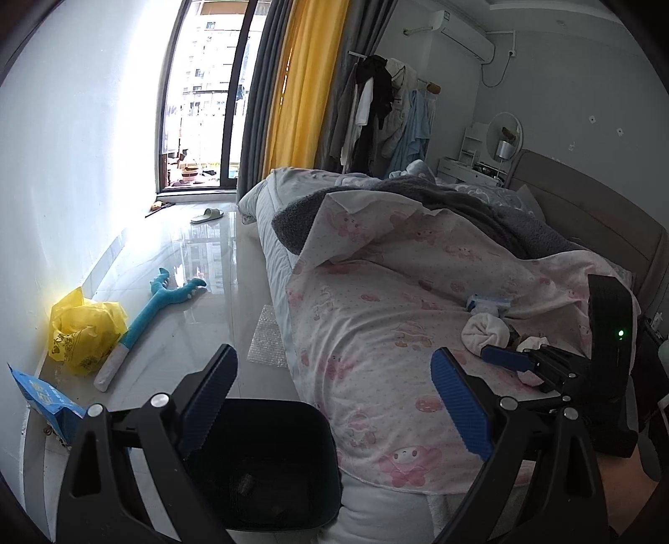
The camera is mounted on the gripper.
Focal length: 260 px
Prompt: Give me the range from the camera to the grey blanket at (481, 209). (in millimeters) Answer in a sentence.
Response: From where the picture was taken, the grey blanket at (481, 209) is about 538 millimeters away.

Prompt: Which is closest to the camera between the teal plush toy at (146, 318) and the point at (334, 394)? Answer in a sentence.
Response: Of the point at (334, 394) and the teal plush toy at (146, 318), the one nearer the lens is the point at (334, 394).

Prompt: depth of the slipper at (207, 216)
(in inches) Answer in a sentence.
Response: The slipper at (207, 216) lies at roughly 62.8 inches from the camera.

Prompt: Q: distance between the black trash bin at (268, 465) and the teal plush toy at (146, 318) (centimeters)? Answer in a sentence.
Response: Measured point to point, the black trash bin at (268, 465) and the teal plush toy at (146, 318) are 66.1 centimeters apart.

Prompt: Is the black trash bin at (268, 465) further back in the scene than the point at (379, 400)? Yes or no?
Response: yes

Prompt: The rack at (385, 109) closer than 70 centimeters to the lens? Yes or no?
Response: no

